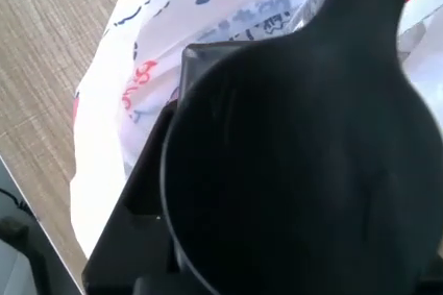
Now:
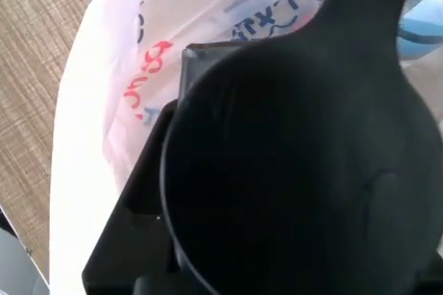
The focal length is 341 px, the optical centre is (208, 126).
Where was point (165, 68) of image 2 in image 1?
[151, 80]
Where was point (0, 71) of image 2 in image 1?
[18, 77]
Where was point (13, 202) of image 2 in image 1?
[26, 180]
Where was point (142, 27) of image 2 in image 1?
[136, 50]
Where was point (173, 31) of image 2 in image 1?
[158, 54]
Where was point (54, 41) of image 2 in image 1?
[62, 55]
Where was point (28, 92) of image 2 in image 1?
[41, 94]
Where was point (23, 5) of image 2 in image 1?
[38, 26]
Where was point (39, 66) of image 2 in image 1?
[49, 74]
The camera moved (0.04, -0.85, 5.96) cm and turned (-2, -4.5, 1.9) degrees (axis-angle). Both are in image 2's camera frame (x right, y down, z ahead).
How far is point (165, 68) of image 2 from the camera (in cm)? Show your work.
In image 1: (151, 80)
Lens distortion: small
With the camera's turn undone = (151, 80) rotated by (2, 4.5, -1.9) degrees = (176, 70)
Disparity in x = 176 - 165 = 11 px
Pixels from centre = 176 - 208 = -32 px
Depth = (focal length * move right - pixels from centre * move ahead) / disparity = (341 * 0.04 - (-32) * 5.96) / 11 = (13.64 - (-190.72)) / 11 = 204.36 / 11 = 18.6 cm
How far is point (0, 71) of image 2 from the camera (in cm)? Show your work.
In image 1: (18, 77)
Lens distortion: small
With the camera's turn undone = (18, 77) rotated by (2, 4.5, -1.9) degrees = (49, 73)
Disparity in x = 49 - 0 = 49 px
Pixels from centre = 49 - 208 = -159 px
Depth = (focal length * move right - pixels from centre * move ahead) / disparity = (341 * 0.04 - (-159) * 5.96) / 49 = (13.64 - (-947.64)) / 49 = 961.28 / 49 = 19.6 cm
